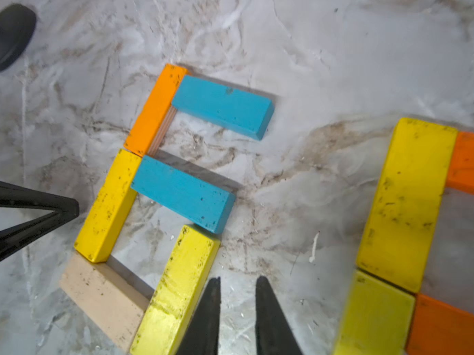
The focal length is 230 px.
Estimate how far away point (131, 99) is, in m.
0.248
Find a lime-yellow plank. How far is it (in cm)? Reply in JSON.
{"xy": [374, 325], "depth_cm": 12.0}
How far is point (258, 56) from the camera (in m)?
0.209
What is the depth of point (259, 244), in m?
0.165
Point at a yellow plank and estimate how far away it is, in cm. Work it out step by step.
Pixel: (397, 238)
Edge pixels: (386, 279), (426, 122)
Apparent span = √((426 - 386)² + (279 - 122)²) = 162 px
Physical span ≈ 8.9 cm
Depth = focal length × physical span / apparent span = 230 × 8.9 / 162 = 12.6 cm
